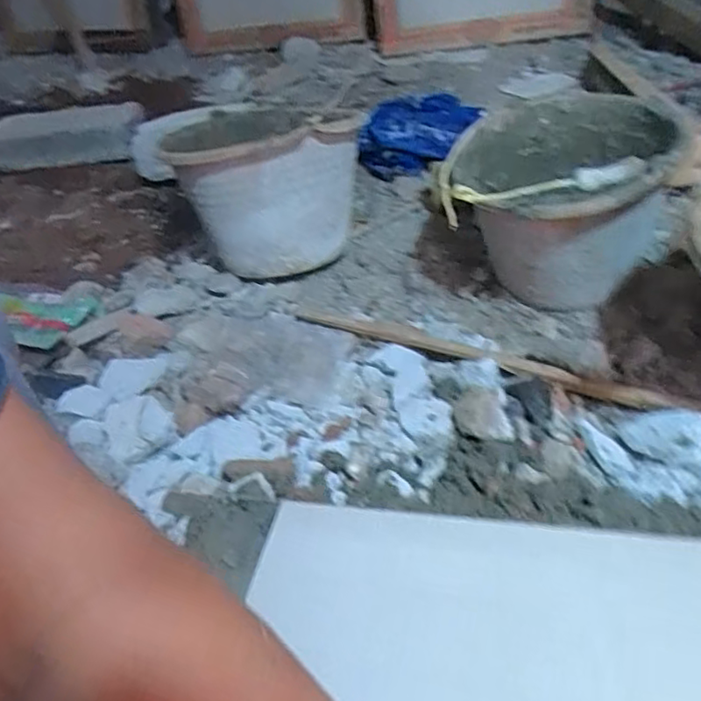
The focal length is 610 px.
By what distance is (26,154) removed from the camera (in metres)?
1.433

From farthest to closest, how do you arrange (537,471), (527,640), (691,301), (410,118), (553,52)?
(553,52) > (410,118) > (691,301) > (537,471) > (527,640)

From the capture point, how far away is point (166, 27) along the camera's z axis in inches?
87.88

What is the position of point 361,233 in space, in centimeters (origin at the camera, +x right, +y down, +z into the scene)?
(1.9, -19.3, 100.6)

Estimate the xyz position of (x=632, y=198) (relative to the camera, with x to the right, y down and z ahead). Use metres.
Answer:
(0.297, -0.160, 0.618)

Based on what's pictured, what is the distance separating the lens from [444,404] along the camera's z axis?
662 mm

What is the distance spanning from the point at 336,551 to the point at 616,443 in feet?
0.965

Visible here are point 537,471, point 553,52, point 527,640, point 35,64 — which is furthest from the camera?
point 35,64

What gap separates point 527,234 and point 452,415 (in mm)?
235

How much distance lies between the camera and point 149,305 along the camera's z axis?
89.9 cm

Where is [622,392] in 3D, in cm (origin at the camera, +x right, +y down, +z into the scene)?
(28.6, 4.4, 62.6)

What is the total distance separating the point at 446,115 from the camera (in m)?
1.127

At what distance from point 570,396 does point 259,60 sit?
5.337ft

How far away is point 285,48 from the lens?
1.939 metres

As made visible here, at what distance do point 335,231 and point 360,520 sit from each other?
0.480 m

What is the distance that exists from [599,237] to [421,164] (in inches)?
20.42

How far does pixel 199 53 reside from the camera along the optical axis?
219.1 centimetres

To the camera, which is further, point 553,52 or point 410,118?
point 553,52

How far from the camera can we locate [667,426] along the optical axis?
57.3cm

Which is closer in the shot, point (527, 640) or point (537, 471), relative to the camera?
point (527, 640)

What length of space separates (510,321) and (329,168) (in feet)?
1.062

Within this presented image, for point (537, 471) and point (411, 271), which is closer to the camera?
point (537, 471)

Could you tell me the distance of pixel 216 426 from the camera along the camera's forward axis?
716 mm
